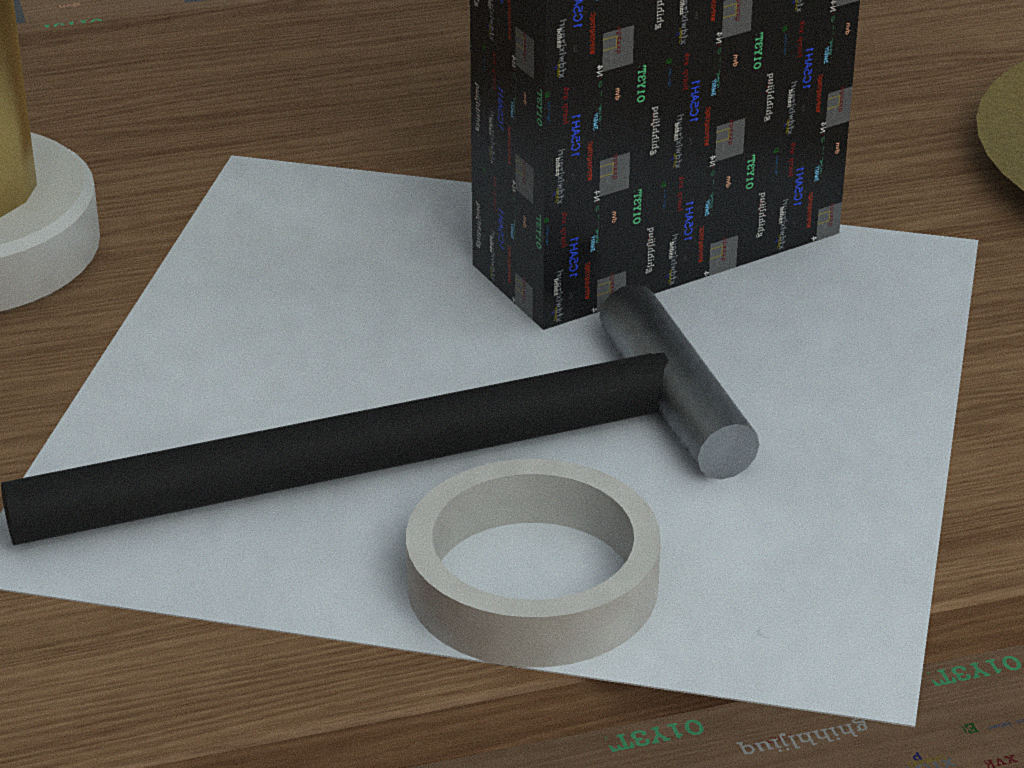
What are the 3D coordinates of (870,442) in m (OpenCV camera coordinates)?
(0.148, 0.024, 1.008)

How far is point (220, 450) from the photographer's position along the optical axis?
3.150ft

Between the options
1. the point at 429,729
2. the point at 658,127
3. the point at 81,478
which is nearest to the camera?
the point at 429,729

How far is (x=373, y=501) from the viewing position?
975mm

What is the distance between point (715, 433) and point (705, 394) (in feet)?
0.08

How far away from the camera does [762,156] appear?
1.09m

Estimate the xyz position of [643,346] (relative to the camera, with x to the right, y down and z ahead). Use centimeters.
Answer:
(5.5, -1.6, 102.6)

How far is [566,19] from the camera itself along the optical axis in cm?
99.5

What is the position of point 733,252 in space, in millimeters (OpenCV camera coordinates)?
(101, -60, 1112)

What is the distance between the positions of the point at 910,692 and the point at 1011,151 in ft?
1.26

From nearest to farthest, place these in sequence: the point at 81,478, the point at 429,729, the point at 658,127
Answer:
the point at 429,729 → the point at 81,478 → the point at 658,127

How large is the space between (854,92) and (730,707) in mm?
830

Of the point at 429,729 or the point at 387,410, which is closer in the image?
the point at 429,729

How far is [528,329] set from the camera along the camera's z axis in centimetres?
107.7

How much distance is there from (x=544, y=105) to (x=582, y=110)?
2.0 centimetres

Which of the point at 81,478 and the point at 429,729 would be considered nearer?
the point at 429,729

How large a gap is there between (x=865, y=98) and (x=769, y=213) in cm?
17.1

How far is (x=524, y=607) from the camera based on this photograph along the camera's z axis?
88.4cm

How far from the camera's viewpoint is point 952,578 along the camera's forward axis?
0.94 m

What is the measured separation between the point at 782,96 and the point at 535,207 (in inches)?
4.93

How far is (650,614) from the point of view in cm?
91.6

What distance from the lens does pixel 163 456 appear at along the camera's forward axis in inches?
37.67
